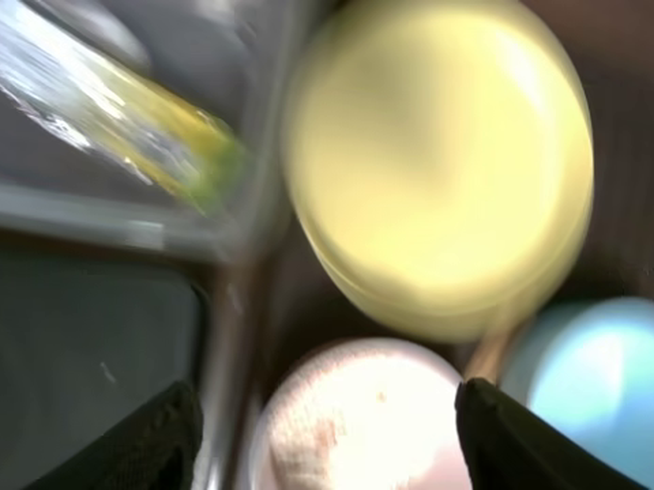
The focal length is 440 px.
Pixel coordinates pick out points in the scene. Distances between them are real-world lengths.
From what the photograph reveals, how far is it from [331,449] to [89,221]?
18.5 cm

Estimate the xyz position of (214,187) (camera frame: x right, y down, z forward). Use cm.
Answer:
(-5.8, -3.0, 23.0)

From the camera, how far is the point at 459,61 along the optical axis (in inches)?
10.24

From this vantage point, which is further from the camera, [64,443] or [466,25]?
[466,25]

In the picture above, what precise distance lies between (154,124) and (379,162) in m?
0.12

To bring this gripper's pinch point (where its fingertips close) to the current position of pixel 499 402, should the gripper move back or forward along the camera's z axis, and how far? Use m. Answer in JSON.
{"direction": "back", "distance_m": 0.017}

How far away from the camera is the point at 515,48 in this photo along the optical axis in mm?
254

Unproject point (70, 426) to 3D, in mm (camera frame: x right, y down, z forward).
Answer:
(-135, 96, 230)

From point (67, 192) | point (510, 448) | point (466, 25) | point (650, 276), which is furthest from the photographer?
point (650, 276)

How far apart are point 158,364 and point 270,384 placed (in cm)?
6.2

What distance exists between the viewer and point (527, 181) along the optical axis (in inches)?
10.72

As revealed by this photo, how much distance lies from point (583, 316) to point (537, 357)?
3.3 centimetres

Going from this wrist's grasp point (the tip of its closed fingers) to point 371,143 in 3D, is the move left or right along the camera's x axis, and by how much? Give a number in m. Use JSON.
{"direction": "right", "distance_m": 0.027}

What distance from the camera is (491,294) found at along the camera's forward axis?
0.869ft

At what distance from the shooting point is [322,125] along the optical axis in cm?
24.5

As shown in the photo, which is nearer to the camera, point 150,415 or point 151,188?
point 150,415

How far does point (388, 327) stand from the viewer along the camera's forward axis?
10.43 inches

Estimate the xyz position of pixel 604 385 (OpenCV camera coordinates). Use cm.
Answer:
(18.7, 9.5, 29.6)

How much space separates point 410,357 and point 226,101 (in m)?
0.18

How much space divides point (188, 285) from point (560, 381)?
244mm

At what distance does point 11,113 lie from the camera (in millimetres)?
213

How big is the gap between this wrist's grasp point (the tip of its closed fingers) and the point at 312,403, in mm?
164

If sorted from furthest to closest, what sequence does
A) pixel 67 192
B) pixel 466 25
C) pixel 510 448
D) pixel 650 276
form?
pixel 650 276 > pixel 466 25 > pixel 67 192 > pixel 510 448

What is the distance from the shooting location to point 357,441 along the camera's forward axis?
0.26m

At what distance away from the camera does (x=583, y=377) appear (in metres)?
0.29

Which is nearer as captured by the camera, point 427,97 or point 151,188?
point 151,188

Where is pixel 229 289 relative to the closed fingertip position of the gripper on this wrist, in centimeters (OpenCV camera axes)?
(-5.2, -1.0, 14.8)
